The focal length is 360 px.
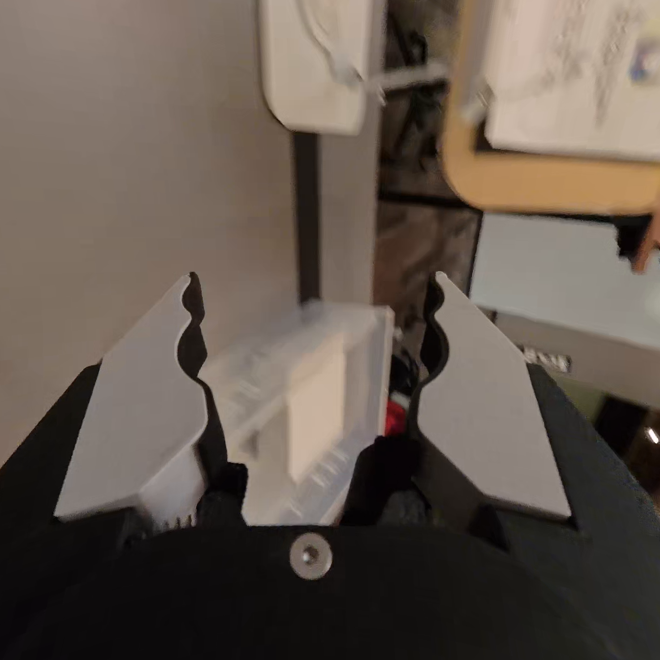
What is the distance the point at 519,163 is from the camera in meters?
0.286

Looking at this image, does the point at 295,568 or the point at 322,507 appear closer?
the point at 295,568

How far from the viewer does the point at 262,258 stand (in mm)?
358

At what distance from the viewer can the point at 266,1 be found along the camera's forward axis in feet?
0.882

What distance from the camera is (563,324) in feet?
14.136

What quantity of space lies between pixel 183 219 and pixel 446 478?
0.883 feet

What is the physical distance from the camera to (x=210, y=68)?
25.2 centimetres

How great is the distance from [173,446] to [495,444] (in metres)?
0.061

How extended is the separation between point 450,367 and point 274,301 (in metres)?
0.320

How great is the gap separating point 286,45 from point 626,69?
10.54 inches

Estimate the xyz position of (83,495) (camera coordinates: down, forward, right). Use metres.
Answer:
(0.027, 0.060, -0.041)

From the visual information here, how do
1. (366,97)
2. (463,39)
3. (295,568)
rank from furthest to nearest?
1. (366,97)
2. (463,39)
3. (295,568)

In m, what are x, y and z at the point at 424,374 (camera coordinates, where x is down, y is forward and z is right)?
(0.436, 3.825, 0.969)

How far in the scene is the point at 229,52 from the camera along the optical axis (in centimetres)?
26.1

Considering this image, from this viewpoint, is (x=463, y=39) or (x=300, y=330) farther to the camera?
(x=300, y=330)

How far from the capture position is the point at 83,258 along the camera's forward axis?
0.221m

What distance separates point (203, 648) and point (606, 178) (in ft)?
1.304

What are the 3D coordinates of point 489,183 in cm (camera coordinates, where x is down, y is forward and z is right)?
(-12.0, 28.9, 12.8)

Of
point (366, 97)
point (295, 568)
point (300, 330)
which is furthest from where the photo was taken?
point (366, 97)

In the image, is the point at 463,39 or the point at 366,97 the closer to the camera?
the point at 463,39

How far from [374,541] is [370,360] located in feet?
1.329

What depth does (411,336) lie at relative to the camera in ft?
11.257

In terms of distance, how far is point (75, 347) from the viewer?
235 mm
